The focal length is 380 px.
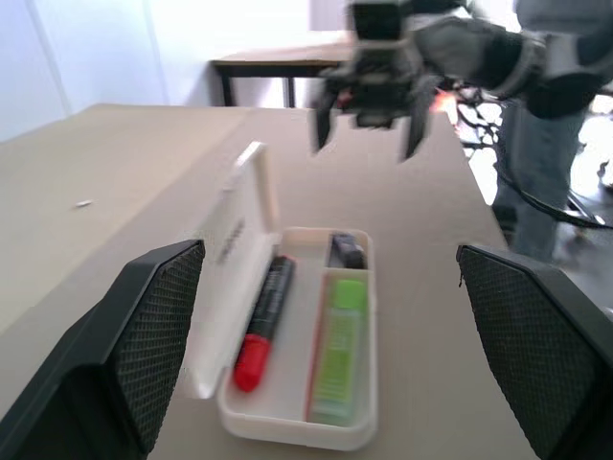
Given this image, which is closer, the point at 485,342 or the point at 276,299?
the point at 485,342

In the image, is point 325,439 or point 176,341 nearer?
point 176,341

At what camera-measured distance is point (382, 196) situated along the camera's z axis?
433 mm

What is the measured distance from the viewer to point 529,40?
36.4 cm

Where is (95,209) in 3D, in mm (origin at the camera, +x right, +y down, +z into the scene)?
(-236, -24, 424)

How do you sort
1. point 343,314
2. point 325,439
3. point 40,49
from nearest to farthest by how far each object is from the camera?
1. point 325,439
2. point 343,314
3. point 40,49

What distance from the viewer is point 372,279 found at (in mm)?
301

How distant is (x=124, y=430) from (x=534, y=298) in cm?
7.7

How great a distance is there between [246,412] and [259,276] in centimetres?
11.4

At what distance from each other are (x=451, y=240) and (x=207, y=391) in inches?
10.06

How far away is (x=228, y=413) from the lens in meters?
0.194

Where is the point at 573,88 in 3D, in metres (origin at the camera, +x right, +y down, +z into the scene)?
(0.263, -0.139, 0.367)

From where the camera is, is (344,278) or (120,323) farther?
(344,278)

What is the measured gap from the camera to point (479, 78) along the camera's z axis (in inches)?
14.80

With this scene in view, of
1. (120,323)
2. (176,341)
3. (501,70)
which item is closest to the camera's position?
(120,323)

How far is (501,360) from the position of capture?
8.1 cm

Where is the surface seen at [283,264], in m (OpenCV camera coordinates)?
(-0.018, 0.028, 0.314)

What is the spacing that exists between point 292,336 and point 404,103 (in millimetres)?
209

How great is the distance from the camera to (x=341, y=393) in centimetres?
21.2

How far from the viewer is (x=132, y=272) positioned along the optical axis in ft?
0.245

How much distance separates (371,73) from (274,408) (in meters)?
0.258

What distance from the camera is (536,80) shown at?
370mm

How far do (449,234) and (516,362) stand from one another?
305 millimetres
